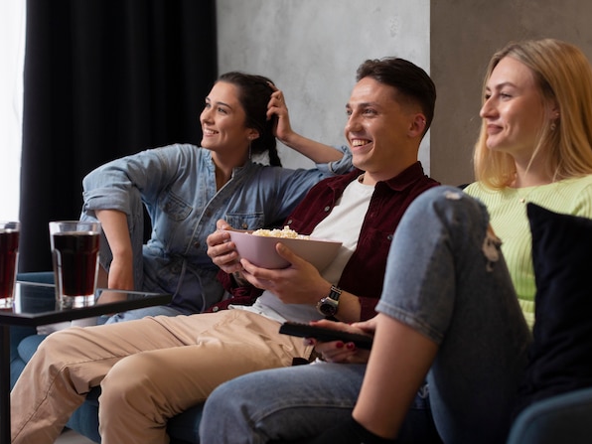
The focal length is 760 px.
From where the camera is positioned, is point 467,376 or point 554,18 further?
point 554,18

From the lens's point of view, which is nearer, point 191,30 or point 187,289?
point 187,289

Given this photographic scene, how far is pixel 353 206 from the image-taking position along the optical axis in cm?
204

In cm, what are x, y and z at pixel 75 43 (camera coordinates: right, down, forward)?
(-92, -75, 319)

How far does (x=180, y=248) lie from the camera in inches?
97.3

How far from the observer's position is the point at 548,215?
4.18 feet

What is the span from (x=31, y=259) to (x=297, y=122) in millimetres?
1200

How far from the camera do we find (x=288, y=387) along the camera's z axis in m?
1.41

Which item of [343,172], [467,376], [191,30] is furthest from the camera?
[191,30]

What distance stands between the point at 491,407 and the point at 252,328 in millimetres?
793

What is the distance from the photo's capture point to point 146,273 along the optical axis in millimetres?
2521

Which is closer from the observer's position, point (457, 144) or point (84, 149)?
point (457, 144)

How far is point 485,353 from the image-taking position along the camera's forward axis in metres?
1.22

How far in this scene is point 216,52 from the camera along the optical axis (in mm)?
3510

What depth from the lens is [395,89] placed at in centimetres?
204

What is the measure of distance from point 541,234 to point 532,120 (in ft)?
1.57

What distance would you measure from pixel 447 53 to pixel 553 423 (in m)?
1.63

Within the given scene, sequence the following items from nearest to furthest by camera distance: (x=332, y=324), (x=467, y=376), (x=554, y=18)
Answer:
1. (x=467, y=376)
2. (x=332, y=324)
3. (x=554, y=18)

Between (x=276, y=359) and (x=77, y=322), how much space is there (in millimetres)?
1107

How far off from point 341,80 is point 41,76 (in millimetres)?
1216

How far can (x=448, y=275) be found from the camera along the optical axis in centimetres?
120

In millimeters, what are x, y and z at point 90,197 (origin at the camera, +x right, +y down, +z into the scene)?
(-637, -77, 2361)

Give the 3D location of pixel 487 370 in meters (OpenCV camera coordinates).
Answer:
(0.31, 0.24, 1.23)
